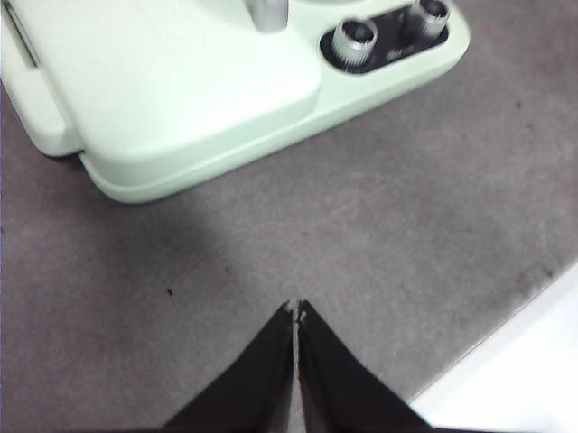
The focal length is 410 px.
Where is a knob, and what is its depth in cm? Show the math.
Position in the image: (356, 35)
Edge pixels: (351, 65), (356, 19)
Span in the image = sqrt((356 - 351)**2 + (65 - 19)**2) = 46 px
Actual span ~ 3.6 cm
Distance from the camera = focal length * actual span / span in the image = 410 * 3.6 / 46 = 32.1 cm
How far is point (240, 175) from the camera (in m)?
0.340
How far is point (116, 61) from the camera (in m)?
0.253
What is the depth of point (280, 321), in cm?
10.6
